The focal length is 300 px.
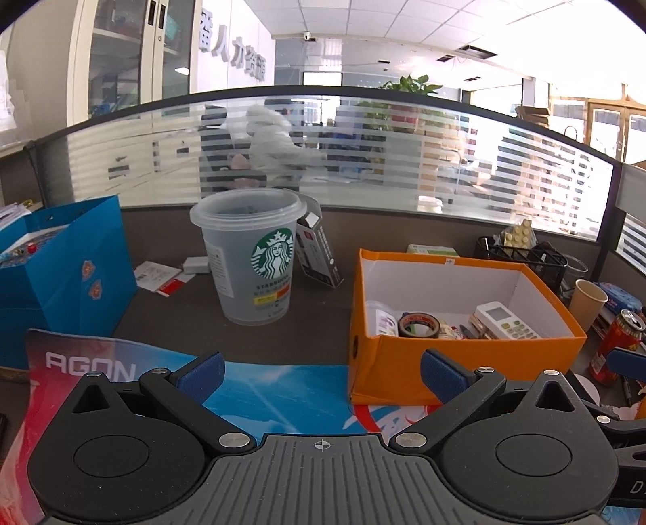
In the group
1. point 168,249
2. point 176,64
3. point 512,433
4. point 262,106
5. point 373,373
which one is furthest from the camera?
point 176,64

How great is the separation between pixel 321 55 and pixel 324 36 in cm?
34.7

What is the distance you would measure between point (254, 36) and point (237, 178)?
373.4 cm

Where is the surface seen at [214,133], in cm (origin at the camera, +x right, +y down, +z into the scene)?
(-20.1, -26.5, 48.0)

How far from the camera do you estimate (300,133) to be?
0.479m

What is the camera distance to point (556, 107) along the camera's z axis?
3.370 metres

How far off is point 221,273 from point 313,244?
0.152 metres

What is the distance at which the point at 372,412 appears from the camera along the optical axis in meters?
0.312

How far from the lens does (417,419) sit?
0.302 metres

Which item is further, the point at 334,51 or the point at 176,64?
the point at 334,51

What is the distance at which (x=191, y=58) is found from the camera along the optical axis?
100.7cm

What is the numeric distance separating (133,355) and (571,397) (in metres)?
0.413

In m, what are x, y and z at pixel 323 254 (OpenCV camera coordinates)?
(-0.001, -0.039, 0.479)

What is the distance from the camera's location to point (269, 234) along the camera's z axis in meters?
0.371

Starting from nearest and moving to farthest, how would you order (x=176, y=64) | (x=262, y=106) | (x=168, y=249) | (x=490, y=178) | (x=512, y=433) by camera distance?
(x=512, y=433)
(x=262, y=106)
(x=490, y=178)
(x=168, y=249)
(x=176, y=64)

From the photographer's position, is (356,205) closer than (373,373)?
No

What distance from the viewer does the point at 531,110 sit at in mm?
3334

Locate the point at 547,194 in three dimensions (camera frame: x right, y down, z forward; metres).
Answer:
(0.472, -0.178, 0.493)

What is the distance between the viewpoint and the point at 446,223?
1.754 feet

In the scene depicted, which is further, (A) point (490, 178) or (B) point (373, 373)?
(A) point (490, 178)

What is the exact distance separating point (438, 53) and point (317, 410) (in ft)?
18.563

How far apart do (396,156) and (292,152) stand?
0.600ft

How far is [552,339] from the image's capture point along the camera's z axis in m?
0.256
